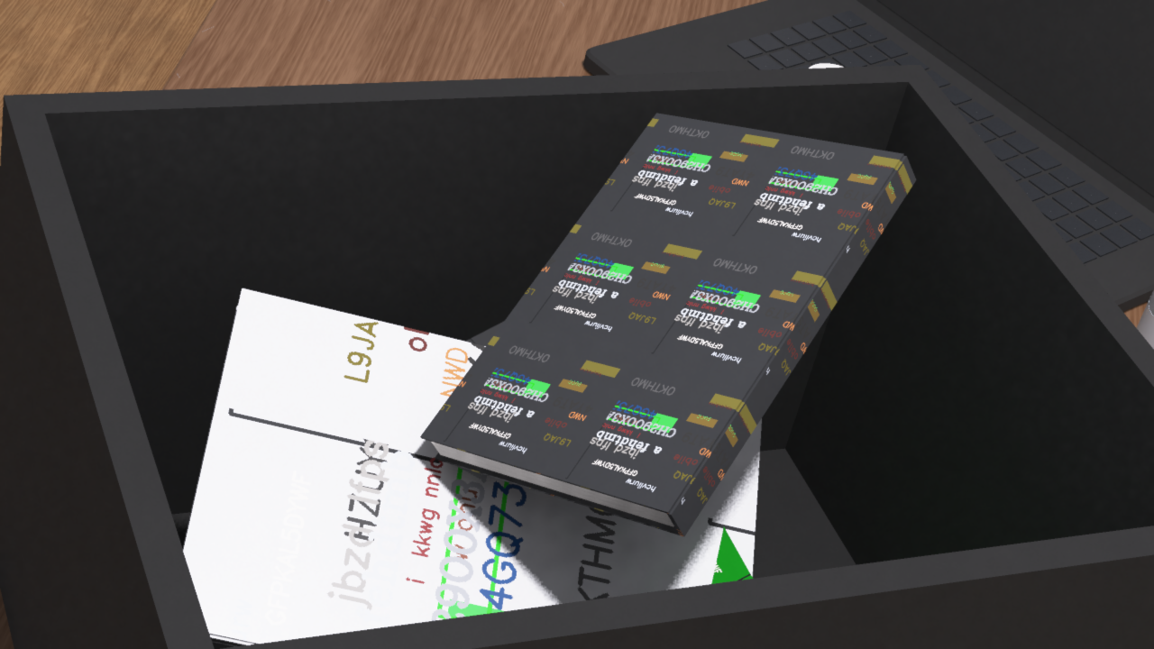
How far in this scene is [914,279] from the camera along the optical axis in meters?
0.99

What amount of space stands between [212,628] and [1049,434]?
1.127 feet

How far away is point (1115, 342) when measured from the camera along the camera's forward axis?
86.0 centimetres

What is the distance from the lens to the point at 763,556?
1.05m

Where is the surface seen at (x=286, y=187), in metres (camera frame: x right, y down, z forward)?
(-0.117, -0.055, 0.901)

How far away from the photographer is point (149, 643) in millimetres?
669

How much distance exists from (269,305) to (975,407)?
0.30m

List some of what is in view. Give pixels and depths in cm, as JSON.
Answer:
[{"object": "book", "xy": [670, 317], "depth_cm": 83.8}]

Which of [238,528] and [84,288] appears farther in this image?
[238,528]

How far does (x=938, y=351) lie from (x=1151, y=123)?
42.5 centimetres

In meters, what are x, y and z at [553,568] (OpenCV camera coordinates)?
(-0.009, 0.092, 0.846)

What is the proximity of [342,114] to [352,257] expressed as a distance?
7.4 cm

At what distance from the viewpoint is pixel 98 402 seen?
72.1 centimetres

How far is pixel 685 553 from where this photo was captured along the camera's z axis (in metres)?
0.86

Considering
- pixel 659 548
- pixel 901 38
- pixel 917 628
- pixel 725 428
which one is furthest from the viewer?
pixel 901 38

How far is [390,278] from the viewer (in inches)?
37.50

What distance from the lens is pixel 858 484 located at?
3.446 ft

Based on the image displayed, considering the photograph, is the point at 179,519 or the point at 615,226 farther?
the point at 179,519
